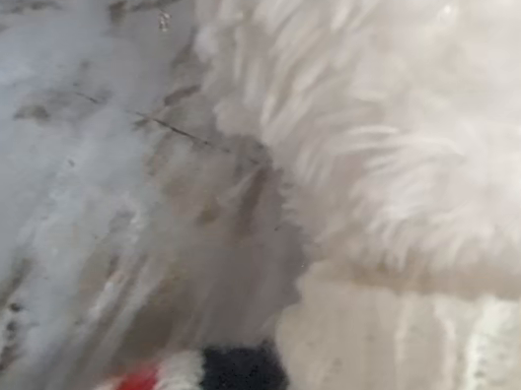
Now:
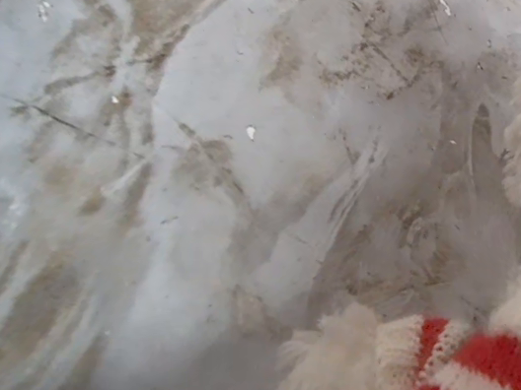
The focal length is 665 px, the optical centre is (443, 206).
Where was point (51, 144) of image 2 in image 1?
[170, 155]
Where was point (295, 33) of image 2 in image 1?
hidden
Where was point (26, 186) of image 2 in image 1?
[146, 199]
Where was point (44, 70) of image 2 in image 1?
[164, 82]
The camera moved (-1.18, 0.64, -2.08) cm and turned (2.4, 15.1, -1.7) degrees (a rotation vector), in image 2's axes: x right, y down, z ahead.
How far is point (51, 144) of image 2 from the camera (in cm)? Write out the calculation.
Match in image 1: (170, 155)
Lens distortion: small
Corrected for the turn = (170, 155) rotated by (-2.4, -15.1, 1.7) degrees = (-63, 165)
Shift in x = -63 - 51 = -114 px
Pixels from centre = -63 - 443 = -506 px
Depth = (focal length * move right - pixels from centre * move ahead) / shift = (665 * (-1.18) - (-506) * (-2.08)) / (-114) = (-784.7 - 1052.48) / (-114) = -1837.18 / (-114) = 16.1 cm
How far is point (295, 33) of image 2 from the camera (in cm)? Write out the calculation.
Match in image 1: hidden, so can't triangulate
Depth ≈ 21.8 cm
